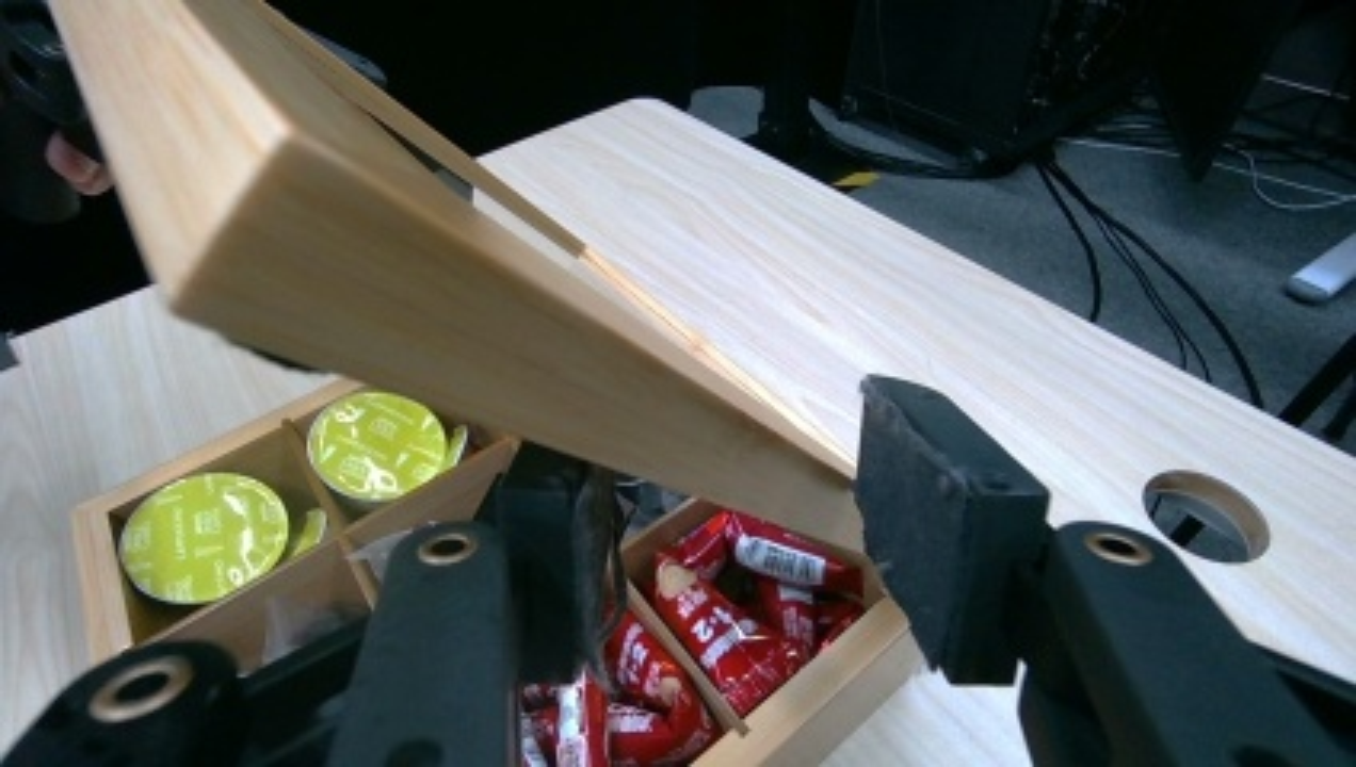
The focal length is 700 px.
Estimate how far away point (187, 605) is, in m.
0.249
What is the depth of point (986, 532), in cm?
7.0
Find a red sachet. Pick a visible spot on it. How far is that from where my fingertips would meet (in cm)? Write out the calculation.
Where the fingertips would meet: pixel (731, 423), depth ≈ 11.2 cm
Red sachet: pixel (746, 656), depth ≈ 20.9 cm
Forward = object depth − fingertip depth = 20.9 − 11.2 = 9.7 cm
Right of the fingertips ≈ 1.2 cm
Down from the fingertips ≈ 7.6 cm
Straight-line distance = √(forward² + right² + down²) = √(9.7² + 1.2² + 7.6²) = 12.4 cm
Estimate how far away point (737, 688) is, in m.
0.204
